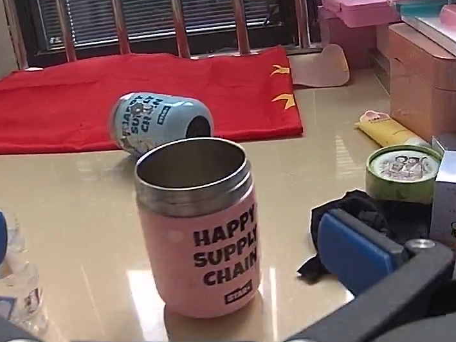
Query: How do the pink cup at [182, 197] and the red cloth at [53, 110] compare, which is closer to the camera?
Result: the pink cup
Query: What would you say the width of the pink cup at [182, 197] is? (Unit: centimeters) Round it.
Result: 8 centimeters
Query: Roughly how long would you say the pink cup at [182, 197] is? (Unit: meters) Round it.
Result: 0.13 meters
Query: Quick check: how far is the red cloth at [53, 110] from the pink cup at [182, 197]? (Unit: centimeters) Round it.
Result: 55 centimeters
